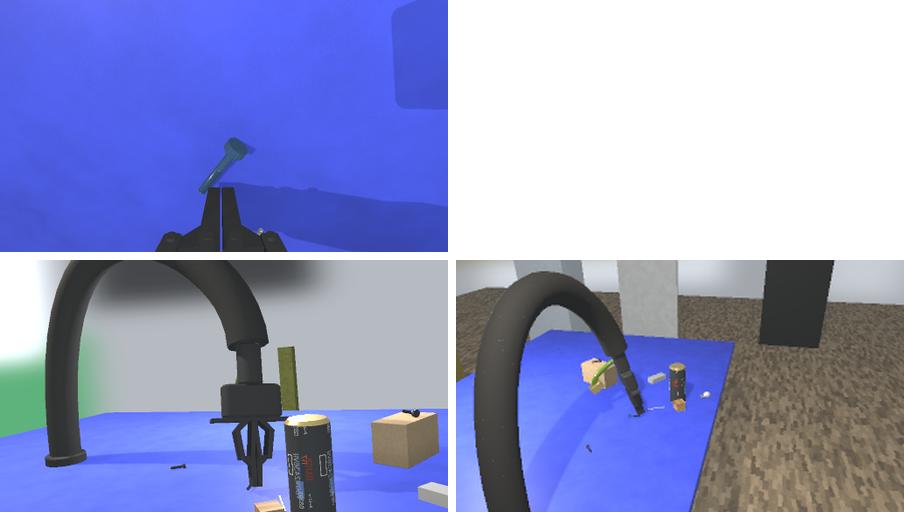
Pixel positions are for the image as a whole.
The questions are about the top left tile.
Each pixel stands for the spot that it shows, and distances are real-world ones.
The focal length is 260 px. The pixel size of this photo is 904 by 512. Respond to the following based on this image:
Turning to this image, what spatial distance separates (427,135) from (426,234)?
8.0cm

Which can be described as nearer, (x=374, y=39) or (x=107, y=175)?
(x=374, y=39)

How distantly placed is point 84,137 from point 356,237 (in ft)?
0.600

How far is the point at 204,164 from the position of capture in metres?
0.151

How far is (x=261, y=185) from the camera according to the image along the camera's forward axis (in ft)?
0.512

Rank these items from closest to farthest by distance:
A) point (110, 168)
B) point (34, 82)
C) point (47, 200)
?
point (34, 82)
point (110, 168)
point (47, 200)

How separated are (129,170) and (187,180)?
36 millimetres

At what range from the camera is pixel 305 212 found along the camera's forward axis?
16.5 centimetres

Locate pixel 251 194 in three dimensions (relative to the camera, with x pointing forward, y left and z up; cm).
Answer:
(16.1, -1.7, -4.2)

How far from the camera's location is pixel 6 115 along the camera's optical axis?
0.144 m

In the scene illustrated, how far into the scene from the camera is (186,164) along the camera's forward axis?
0.152 m

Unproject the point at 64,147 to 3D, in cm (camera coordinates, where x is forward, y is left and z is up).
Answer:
(15.3, 9.4, -1.3)

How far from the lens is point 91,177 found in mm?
164

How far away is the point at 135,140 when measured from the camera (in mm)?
146

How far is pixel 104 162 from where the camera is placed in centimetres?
15.7

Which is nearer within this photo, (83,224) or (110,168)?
(110,168)

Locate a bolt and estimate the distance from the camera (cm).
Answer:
[232, 151], 13.1 cm
